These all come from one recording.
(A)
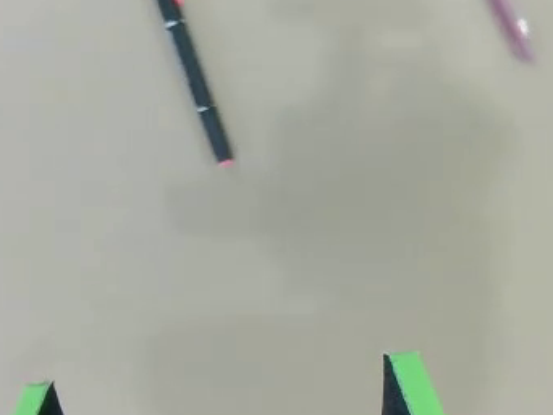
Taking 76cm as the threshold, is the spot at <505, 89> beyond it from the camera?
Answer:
no
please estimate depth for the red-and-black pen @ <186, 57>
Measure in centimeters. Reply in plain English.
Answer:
Depth: 32.7cm.
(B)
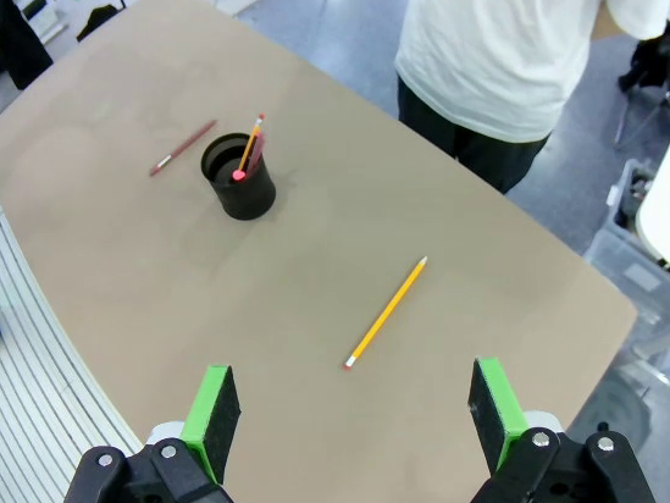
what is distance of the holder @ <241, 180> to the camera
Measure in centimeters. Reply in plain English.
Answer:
It's 53.0cm away.
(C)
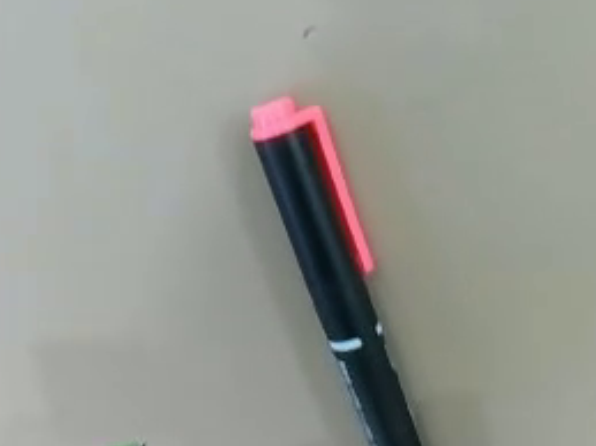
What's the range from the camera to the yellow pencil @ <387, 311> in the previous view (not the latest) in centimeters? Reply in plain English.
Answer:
It's 55.4cm away.
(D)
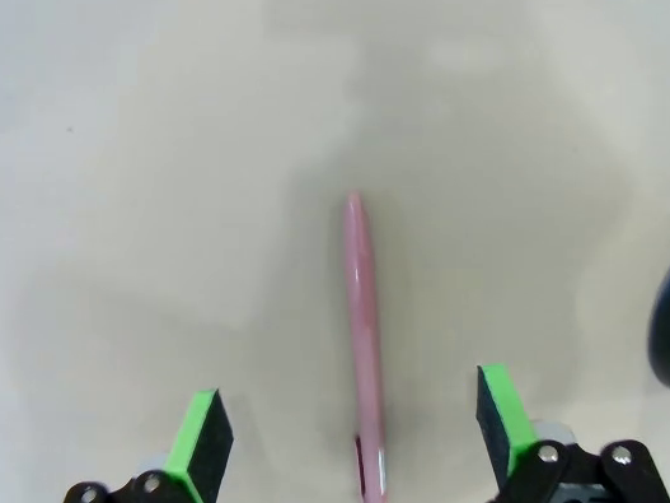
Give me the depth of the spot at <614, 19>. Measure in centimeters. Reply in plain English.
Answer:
11.9cm or so.
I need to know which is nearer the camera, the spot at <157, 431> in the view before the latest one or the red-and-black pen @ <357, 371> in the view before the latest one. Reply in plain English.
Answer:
The red-and-black pen @ <357, 371> in the view before the latest one is nearer.
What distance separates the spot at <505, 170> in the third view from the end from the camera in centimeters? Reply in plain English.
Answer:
Around 88.1cm.
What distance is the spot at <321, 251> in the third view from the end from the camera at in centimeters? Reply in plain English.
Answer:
Estimated at 60.0cm.
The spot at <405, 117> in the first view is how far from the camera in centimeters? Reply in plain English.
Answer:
32.7cm.
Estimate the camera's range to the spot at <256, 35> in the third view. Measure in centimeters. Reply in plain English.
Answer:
Depth: 15.8cm.
